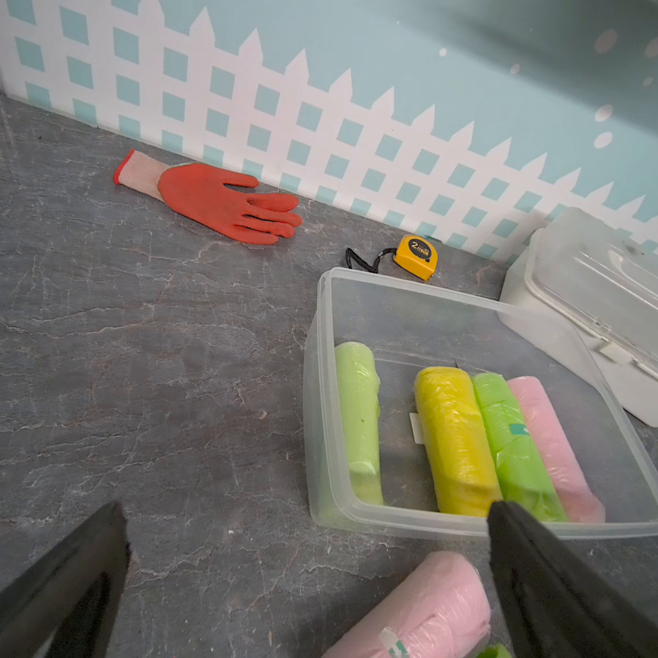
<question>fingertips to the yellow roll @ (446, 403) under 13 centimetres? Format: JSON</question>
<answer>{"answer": false}</answer>
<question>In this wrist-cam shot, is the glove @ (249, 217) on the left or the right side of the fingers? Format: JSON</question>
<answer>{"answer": "left"}</answer>
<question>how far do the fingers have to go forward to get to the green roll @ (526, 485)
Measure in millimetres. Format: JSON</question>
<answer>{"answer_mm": 160}</answer>
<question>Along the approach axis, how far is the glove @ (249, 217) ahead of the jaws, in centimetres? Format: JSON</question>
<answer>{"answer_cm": 40.4}</answer>
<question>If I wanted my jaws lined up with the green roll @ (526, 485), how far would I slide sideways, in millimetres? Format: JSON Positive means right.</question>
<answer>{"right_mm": 193}</answer>
